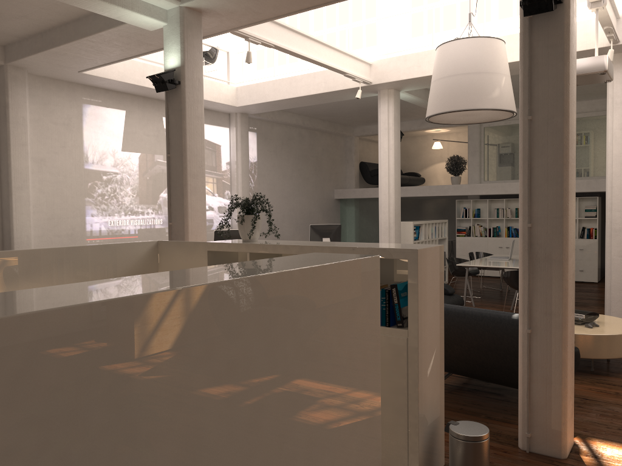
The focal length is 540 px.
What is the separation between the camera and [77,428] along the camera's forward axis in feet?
6.03

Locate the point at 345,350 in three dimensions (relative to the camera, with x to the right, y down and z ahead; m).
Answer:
(0.21, 0.72, 3.28)

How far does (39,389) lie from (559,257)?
4.24 m

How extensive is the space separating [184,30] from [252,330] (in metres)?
5.88

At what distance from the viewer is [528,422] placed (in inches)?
191

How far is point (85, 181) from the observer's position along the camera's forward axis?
11705mm

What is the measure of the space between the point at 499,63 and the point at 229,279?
6.88m

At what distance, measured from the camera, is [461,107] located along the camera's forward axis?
786cm

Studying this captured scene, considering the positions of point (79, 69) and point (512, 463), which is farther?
point (79, 69)

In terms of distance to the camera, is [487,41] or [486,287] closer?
[487,41]

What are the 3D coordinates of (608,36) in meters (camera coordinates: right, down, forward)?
(4.81, -3.18, 8.71)

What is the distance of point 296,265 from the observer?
9.94ft

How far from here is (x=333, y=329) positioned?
3.17 meters

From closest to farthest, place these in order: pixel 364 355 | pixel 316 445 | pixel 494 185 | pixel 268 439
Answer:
pixel 268 439 < pixel 316 445 < pixel 364 355 < pixel 494 185

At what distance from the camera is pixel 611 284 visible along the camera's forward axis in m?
10.00

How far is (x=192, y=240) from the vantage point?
7.46 metres

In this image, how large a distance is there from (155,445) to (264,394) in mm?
666

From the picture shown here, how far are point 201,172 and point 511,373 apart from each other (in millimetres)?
4736

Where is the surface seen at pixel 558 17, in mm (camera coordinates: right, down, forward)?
(2114, -1839, 4601)

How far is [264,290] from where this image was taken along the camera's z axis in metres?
2.65

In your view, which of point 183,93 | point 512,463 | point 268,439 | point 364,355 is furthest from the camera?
point 183,93

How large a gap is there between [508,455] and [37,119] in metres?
10.3

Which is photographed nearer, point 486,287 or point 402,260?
point 402,260
